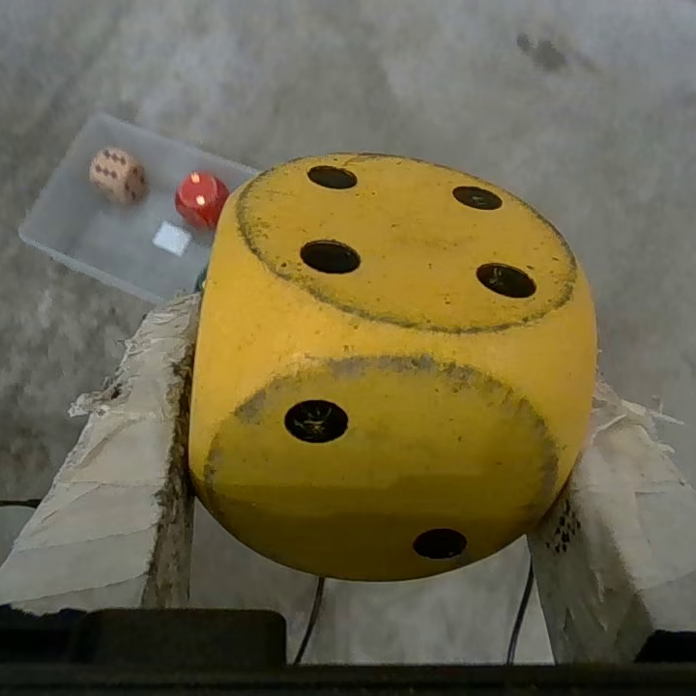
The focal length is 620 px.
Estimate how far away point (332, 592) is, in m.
0.63
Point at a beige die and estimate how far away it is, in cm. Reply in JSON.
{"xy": [117, 172], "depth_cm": 74.3}
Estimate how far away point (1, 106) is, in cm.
84.9
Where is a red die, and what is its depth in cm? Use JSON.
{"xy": [203, 191], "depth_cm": 72.1}
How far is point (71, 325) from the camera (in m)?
0.75
